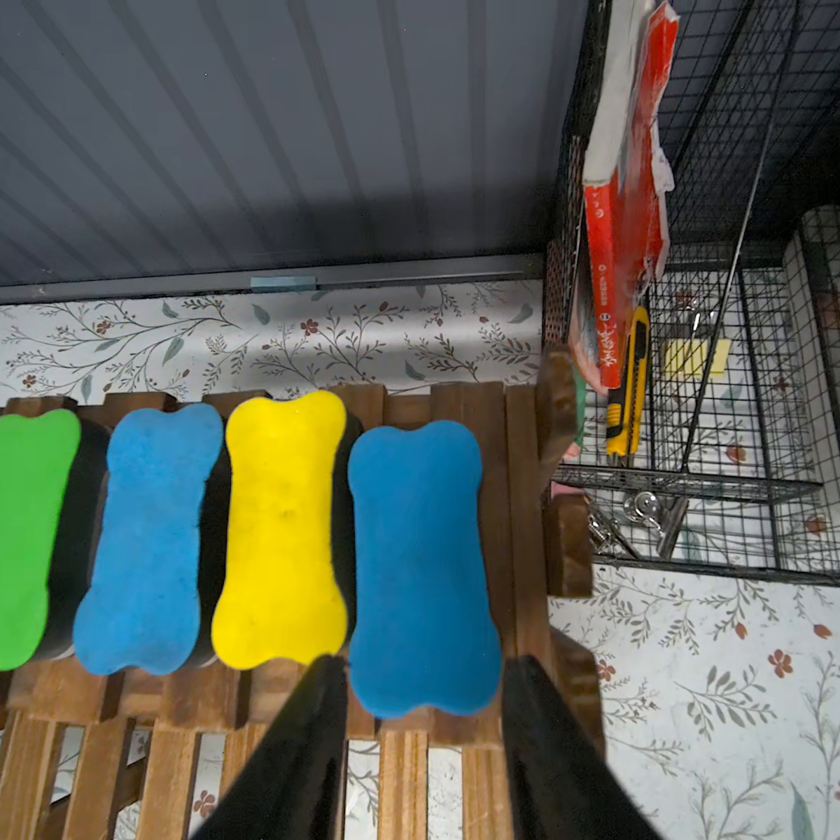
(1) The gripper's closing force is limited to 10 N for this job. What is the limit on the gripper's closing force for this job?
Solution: 10 N
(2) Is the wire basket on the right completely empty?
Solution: No, it is not.
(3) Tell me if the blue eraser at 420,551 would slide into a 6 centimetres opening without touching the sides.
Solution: Yes.
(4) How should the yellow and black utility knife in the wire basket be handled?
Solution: It should be held by its handle, with the blade kept retracted and pointed away from people.
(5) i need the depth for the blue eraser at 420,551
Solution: 12.7 centimetres.
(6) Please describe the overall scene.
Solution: A row of bone-shaped blocks with colored tops rests on a slatted wooden rack, with dark gripper fingers at the bottom of the view. To the right, a black wire basket holds a utility knife, red and white packaging and small metal items. The surface beneath is covered in a floral pattern, and a dark ribbed panel stands behind.
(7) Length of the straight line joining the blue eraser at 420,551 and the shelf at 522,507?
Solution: 3.9 centimetres.
